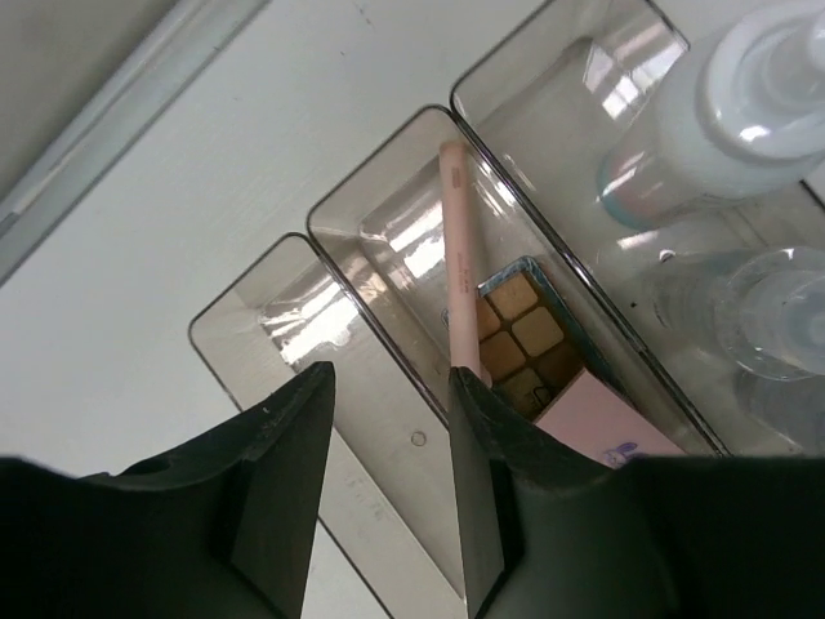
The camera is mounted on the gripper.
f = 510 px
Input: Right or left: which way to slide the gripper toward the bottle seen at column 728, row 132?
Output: right
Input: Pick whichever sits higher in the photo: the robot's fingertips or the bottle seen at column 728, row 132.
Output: the bottle seen at column 728, row 132
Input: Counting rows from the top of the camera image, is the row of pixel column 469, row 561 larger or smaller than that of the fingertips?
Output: larger
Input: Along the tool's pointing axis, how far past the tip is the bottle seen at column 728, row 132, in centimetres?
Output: 1.9 centimetres
